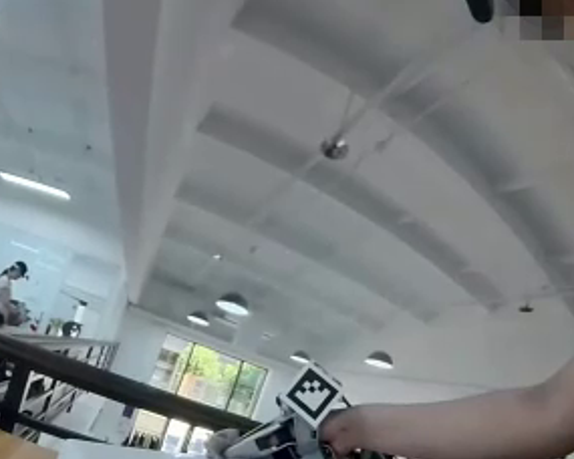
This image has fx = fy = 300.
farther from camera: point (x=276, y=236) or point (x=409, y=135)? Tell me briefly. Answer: point (x=276, y=236)
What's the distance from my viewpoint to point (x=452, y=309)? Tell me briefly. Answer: The camera is 18.2 ft from point (x=452, y=309).
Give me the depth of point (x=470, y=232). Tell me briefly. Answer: 13.4 ft, roughly.
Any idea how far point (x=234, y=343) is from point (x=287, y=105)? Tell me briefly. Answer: Roughly 14.1 ft.
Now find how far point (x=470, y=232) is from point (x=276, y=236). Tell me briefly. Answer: I'd say 8.8 ft.
